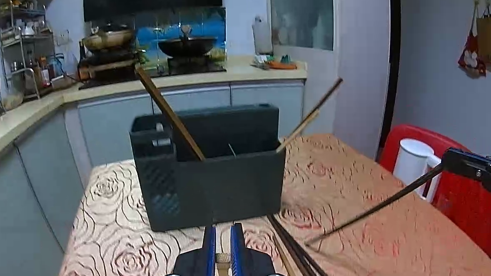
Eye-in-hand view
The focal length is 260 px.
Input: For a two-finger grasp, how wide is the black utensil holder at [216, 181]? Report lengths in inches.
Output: Just about 8.1 in.
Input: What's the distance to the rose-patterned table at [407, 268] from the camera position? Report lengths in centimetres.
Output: Roughly 27.2 cm.
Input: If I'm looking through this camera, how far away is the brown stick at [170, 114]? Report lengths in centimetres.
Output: 27.7 cm, roughly.
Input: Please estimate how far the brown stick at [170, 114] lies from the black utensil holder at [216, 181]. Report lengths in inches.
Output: My estimate is 4.8 in.
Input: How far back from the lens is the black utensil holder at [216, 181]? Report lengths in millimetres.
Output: Depth: 356 mm.
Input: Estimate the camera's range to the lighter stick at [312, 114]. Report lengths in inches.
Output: 12.5 in.
